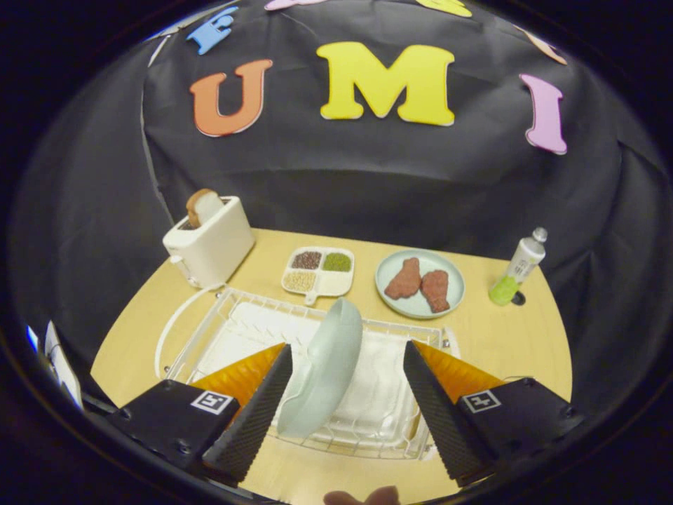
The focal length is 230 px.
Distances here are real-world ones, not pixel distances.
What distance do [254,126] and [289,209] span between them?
0.343 metres

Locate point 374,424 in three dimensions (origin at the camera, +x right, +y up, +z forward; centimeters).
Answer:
(5.1, -29.4, 23.4)

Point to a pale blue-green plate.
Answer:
(323, 370)

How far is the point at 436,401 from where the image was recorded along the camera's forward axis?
72mm

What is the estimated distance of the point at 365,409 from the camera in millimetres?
258

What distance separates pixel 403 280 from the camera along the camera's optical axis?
0.486m

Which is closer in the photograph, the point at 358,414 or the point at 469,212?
the point at 358,414

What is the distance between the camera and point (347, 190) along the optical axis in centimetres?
64.5

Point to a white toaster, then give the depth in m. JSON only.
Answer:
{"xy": [209, 242], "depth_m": 0.439}

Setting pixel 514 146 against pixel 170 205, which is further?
pixel 170 205

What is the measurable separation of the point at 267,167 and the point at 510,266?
72.0 cm

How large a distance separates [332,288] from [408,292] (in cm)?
16.3

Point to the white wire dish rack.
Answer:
[223,318]

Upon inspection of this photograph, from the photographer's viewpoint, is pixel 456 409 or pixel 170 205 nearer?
pixel 456 409

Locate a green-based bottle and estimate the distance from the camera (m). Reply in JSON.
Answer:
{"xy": [517, 268], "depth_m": 0.344}

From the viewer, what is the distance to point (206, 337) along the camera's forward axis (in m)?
0.371

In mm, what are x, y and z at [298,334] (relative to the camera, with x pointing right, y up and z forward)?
(-70, -169, 382)

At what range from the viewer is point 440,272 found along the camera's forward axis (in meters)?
0.488

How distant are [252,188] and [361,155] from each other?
38.0cm

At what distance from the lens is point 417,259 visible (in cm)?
54.1

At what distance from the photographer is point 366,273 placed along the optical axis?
1.749ft
